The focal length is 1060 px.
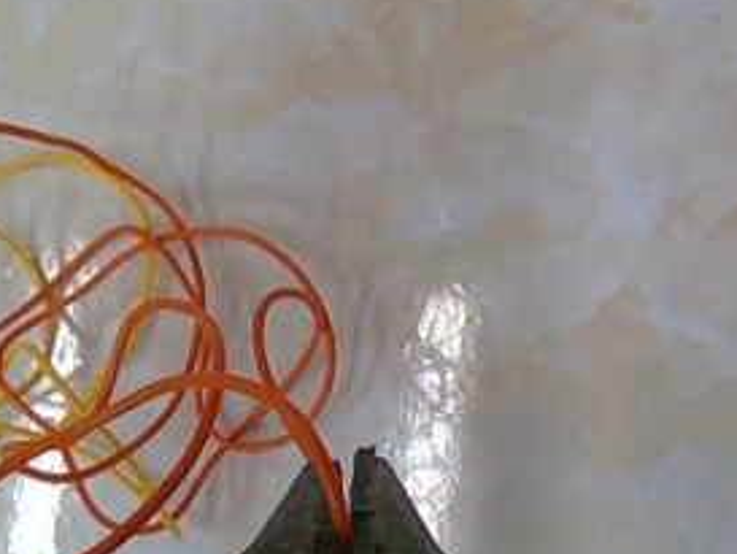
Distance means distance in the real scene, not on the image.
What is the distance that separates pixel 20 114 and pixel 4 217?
2.3cm

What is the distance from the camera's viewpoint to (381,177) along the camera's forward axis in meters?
0.218

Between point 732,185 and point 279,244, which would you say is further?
point 279,244

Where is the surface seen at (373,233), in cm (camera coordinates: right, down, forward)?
(0.1, -0.9, 21.8)

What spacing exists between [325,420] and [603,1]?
0.100m

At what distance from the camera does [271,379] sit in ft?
0.724

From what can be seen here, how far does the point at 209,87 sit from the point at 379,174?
4.2cm

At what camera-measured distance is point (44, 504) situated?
0.231 metres

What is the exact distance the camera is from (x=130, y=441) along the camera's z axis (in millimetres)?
227

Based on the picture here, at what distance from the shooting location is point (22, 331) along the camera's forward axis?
0.235 meters

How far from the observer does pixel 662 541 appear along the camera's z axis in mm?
200

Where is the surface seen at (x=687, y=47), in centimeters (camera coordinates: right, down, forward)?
(6.1, -4.4, 20.6)

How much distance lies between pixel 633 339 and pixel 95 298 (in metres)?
0.114

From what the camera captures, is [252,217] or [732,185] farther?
[252,217]

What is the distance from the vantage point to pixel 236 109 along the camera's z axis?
227 millimetres

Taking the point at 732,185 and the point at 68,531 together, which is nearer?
the point at 732,185

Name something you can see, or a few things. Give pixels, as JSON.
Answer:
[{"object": "cables", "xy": [52, 355]}]

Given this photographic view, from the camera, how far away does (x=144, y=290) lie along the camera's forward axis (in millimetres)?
229
